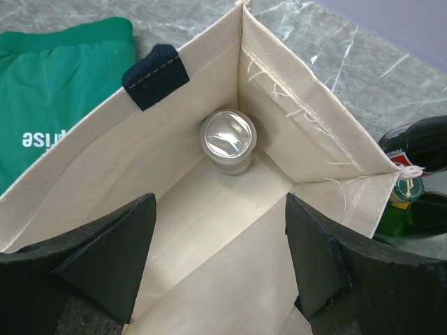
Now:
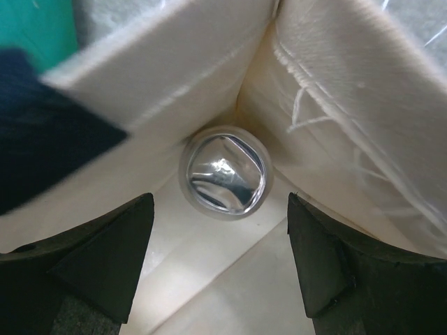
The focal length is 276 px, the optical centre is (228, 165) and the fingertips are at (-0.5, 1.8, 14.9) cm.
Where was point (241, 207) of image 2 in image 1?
[236, 153]
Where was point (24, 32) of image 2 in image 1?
[107, 67]
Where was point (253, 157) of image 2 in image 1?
[243, 124]
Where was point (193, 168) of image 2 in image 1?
[208, 131]
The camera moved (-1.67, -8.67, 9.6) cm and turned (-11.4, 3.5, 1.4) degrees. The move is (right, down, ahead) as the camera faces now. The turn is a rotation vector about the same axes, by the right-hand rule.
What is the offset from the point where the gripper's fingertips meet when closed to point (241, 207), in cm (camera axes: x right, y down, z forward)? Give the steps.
Same point in image 1: (236, 153)
Lens distortion: small
Corrected for the turn = (236, 153) rotated by (11.4, -3.5, -1.4) degrees = (218, 97)
Disparity in y = 97 - 207 = -110 px
Pixels from centre = 97 - 165 = -68 px
Depth = (focal length × move down - pixels from centre × move ahead) / disparity = (276 × (-8.67) - (-68) × 9.6) / (-110) = (-2392.92 - (-652.8)) / (-110) = -1740.12 / (-110) = 15.8 cm
Right of the camera = (x - centre x) × depth / focal length = (241 - 228) × 15.8 / 276 = 0.7 cm
Down from the camera = (y - centre y) × depth / focal length = (207 - 165) × 15.8 / 276 = 2.4 cm
From the fingertips = (right, down, depth) - fingertips = (0.7, 2.4, 15.8) - (-0.5, 1.8, 14.9) = (1.2, 0.6, 0.9) cm
Is that point where the fingertips would close? maybe
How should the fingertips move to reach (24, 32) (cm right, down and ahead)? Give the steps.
Same point in image 1: (107, 67)
Lens distortion: small
Corrected for the turn = (107, 67) rotated by (11.4, -3.5, -1.4) degrees = (69, -1)
Disparity in x = 69 - 24 = 45 px
Pixels from centre = 69 - 228 = -159 px
Depth = (focal length × move right - pixels from centre × move ahead) / disparity = (276 × (-1.67) - (-159) × 9.6) / 45 = (-460.92 - (-1526.4)) / 45 = 1065.48 / 45 = 23.7 cm
Right of the camera ≈ -17.8 cm
Down from the camera ≈ -11.7 cm
From the fingertips = (right, down, depth) - fingertips = (-17.8, -11.7, 23.7) - (-0.5, 1.8, 14.9) = (-17.3, -13.5, 8.8) cm
Is that point where the fingertips would close? no
